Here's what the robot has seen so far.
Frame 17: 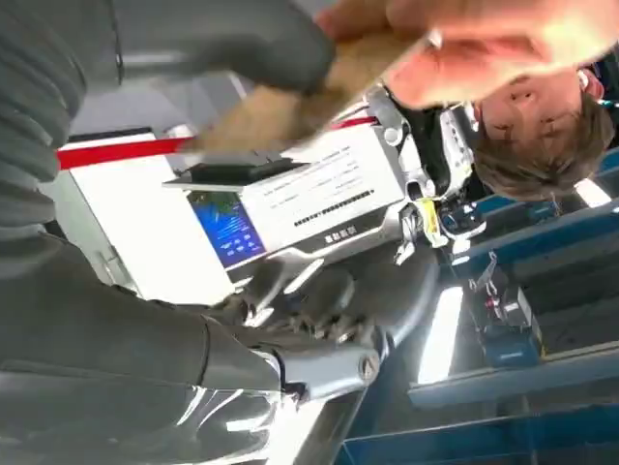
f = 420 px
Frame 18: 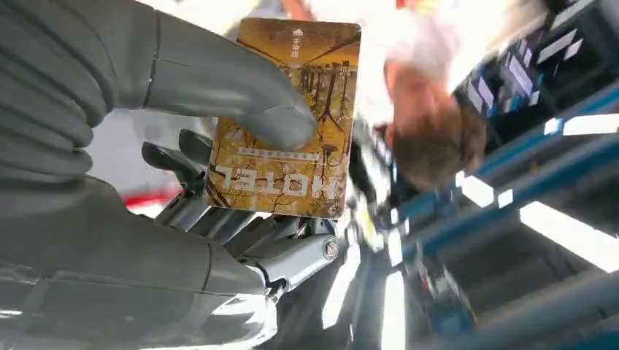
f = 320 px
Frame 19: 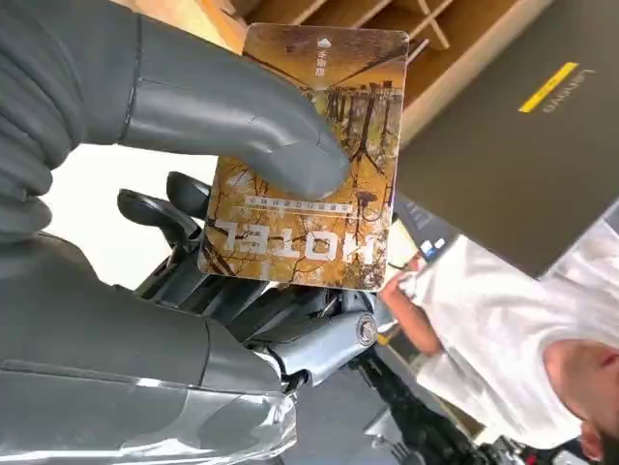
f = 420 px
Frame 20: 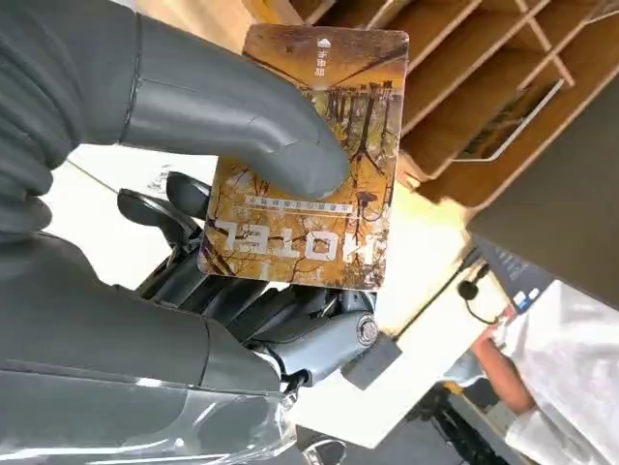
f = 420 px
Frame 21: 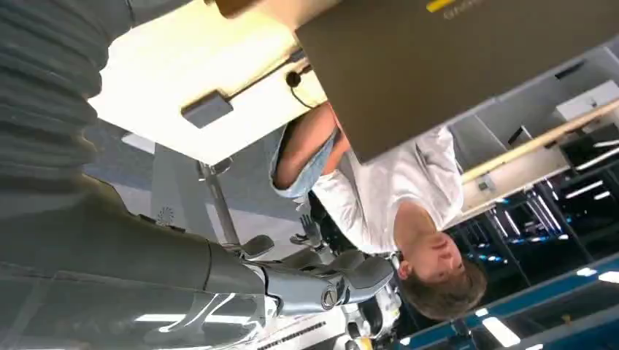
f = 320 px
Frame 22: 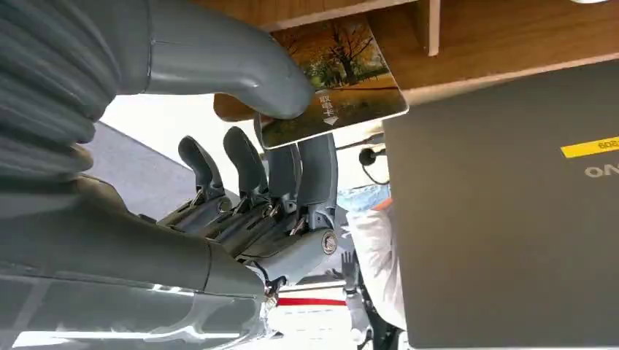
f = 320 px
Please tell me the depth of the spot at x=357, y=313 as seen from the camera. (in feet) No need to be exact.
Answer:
6 feet.
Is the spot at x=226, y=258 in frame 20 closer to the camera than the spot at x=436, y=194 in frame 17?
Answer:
Yes.
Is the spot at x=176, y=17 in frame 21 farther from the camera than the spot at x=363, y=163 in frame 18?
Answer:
No.
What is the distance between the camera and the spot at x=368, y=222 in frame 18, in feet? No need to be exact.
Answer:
7 feet.
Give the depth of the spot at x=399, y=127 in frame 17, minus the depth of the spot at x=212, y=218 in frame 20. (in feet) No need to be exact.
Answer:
5 feet.
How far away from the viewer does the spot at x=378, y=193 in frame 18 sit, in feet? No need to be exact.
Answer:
7 feet.
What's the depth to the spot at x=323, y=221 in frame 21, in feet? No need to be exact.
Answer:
7 feet.
